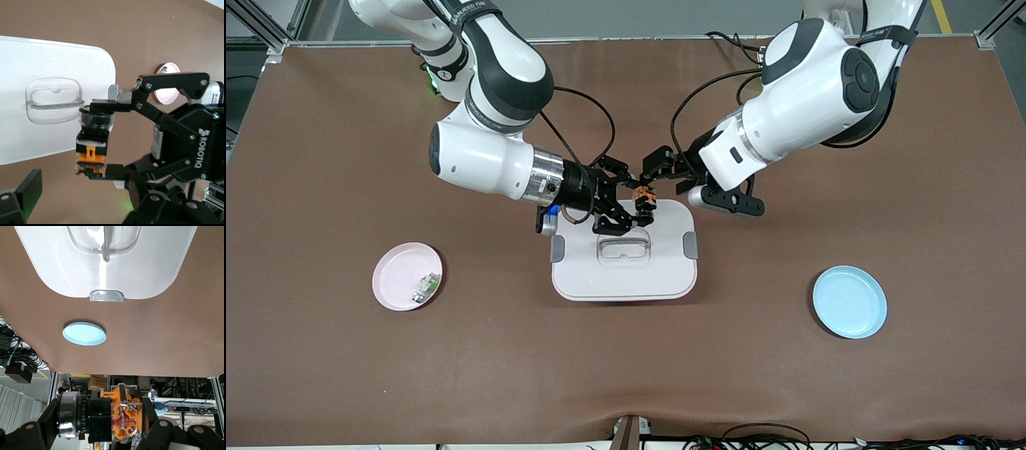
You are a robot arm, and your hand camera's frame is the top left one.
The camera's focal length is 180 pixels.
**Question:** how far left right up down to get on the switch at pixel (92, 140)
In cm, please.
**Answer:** 0.7 right; 3.9 up

